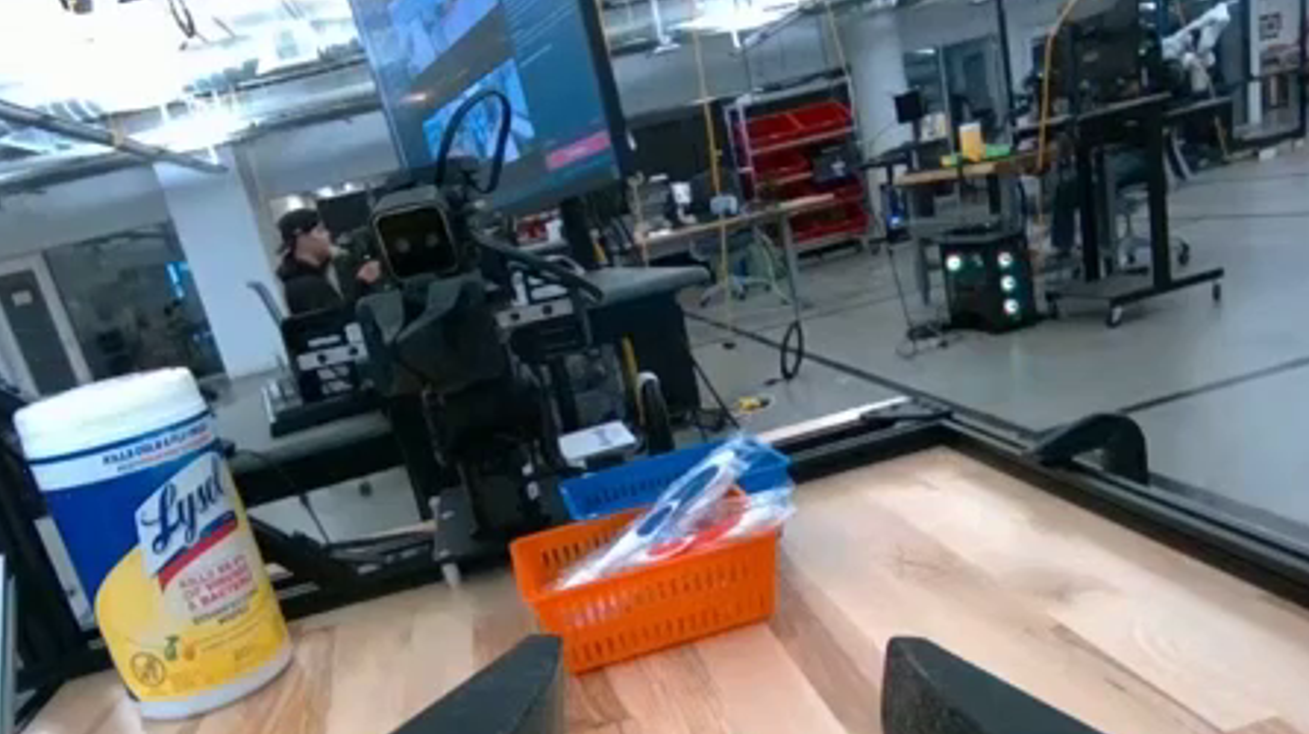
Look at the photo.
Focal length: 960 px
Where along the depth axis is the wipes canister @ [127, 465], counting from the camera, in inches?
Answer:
22.0in
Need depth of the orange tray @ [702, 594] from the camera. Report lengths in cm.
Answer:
52.8cm
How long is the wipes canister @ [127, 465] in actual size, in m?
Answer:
0.213m
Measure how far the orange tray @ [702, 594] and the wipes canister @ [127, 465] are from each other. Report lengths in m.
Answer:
0.345m
